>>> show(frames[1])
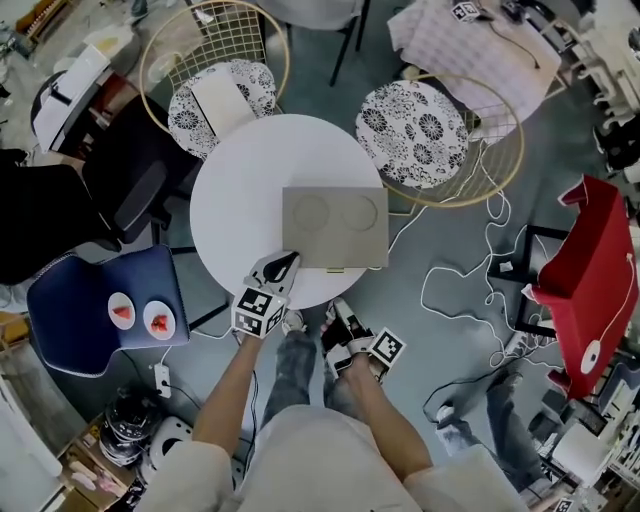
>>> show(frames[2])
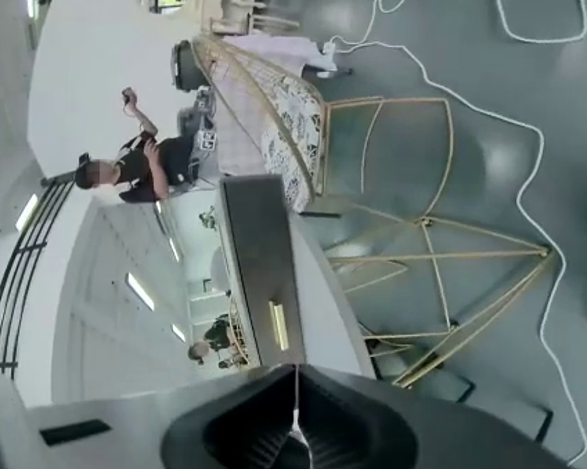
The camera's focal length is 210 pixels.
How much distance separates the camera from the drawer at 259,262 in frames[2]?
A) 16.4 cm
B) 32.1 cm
A
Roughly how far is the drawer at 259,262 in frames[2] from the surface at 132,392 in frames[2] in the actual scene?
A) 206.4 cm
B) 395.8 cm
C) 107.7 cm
B
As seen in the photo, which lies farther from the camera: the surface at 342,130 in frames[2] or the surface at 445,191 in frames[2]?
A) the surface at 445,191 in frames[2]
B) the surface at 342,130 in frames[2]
B
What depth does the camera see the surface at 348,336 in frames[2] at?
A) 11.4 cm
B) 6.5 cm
A
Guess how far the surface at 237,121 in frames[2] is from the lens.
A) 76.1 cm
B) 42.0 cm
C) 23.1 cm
A
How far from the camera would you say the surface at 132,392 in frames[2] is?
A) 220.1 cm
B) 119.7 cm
A
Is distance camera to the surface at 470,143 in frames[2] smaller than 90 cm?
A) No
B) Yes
B
